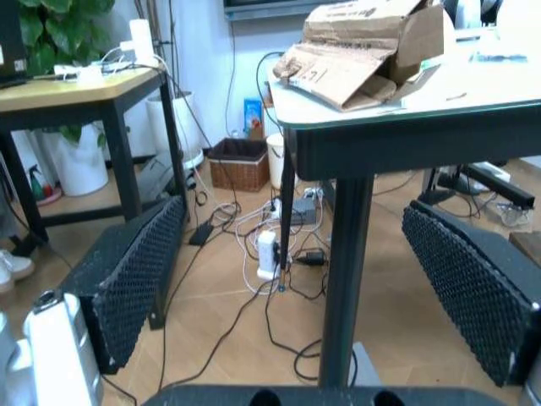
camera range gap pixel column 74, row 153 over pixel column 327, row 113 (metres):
1.80
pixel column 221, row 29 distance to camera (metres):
2.32
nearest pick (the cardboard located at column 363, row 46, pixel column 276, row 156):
cardboard located at column 363, row 46
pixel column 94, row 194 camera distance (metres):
2.18
